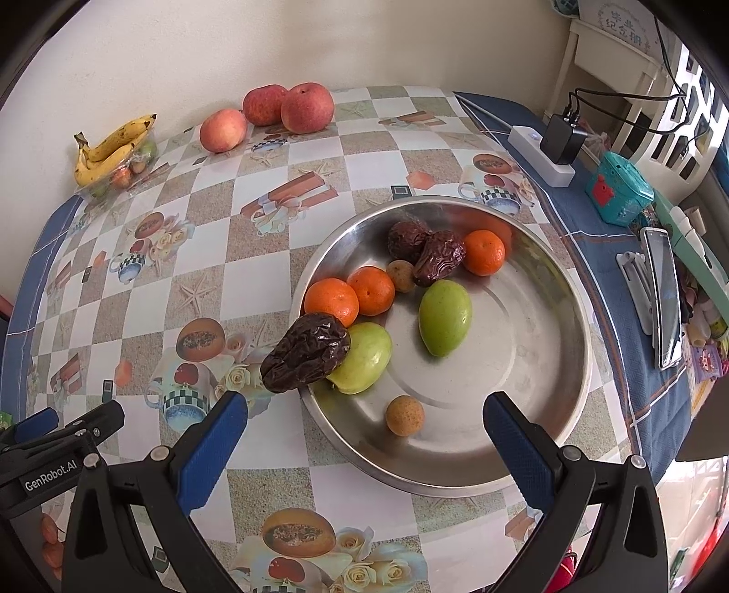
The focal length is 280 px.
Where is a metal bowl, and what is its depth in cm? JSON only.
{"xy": [525, 346], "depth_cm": 20.3}
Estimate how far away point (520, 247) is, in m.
0.218
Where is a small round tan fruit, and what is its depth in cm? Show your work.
Position in the image: (406, 414)
Endpoints: (385, 415), (424, 415)
Size in the image = 424 - 385 = 39 px
True size: about 2.5 cm
Depth = focal length * true size / size in the image = 280 * 2.5 / 39 = 17.9 cm
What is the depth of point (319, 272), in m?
0.202
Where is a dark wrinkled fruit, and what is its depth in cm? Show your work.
Position in the image: (315, 345)
Endpoints: (275, 393), (337, 319)
Size in the image = sqrt((337 - 275)^2 + (393 - 319)^2) = 97 px
True size: about 5.4 cm
Depth = focal length * true size / size in the image = 280 * 5.4 / 97 = 15.6 cm
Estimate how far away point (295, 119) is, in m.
0.300
